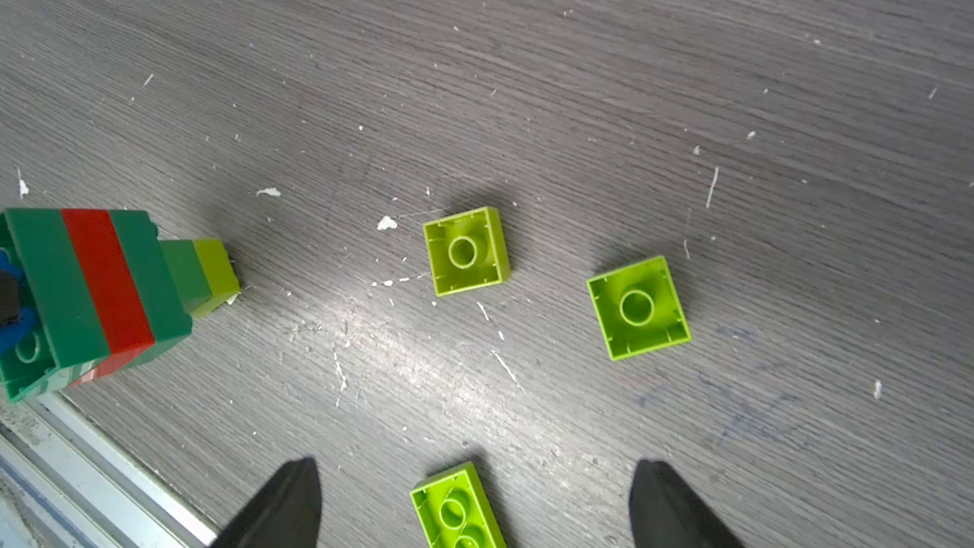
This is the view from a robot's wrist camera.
Question: Suppose someone pokes the square lime brick at (x=636, y=302) so it slides left in the picture; does it go away from the centre or toward the centre of the frame?
Answer: Toward the centre

Question: When shrinking the frame from the left edge only, which survives the crop longest, the square lime brick at (x=636, y=302) or the oblong lime green plastic brick at (x=469, y=547)?
Answer: The square lime brick

